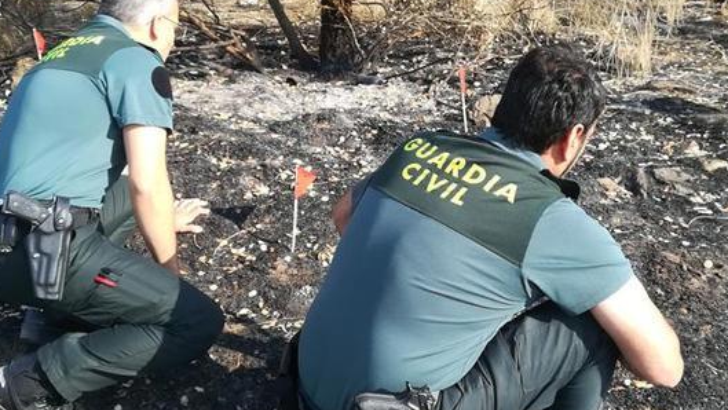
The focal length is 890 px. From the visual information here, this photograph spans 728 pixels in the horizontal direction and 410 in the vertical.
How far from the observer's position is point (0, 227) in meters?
2.27

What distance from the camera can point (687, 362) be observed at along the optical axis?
2.66 metres

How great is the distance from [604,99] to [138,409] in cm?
151

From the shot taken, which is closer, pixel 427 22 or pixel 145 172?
pixel 145 172

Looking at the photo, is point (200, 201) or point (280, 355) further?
point (200, 201)

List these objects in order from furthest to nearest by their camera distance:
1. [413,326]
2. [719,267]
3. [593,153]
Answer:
1. [593,153]
2. [719,267]
3. [413,326]

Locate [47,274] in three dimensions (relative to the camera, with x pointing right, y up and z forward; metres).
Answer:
(-0.80, -0.18, 2.26)

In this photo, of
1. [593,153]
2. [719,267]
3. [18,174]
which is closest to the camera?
[18,174]

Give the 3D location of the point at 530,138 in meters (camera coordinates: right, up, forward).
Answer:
(0.36, 0.14, 1.90)

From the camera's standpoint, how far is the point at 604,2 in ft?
17.1

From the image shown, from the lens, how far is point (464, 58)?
4688 mm

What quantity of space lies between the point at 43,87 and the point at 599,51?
10.6 ft

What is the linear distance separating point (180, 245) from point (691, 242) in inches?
73.4

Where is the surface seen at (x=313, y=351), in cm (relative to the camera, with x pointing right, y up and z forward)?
(-11, -32, 194)

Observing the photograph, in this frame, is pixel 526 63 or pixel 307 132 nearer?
pixel 526 63

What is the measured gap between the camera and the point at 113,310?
2.35 meters

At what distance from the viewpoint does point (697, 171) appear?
3.74 m

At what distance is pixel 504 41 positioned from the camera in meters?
4.98

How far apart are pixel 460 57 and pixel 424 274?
3.08 meters

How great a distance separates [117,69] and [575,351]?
1.36m

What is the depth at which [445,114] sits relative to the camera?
13.8ft

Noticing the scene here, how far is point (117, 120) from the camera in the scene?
7.76 feet

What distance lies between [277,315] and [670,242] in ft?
4.86
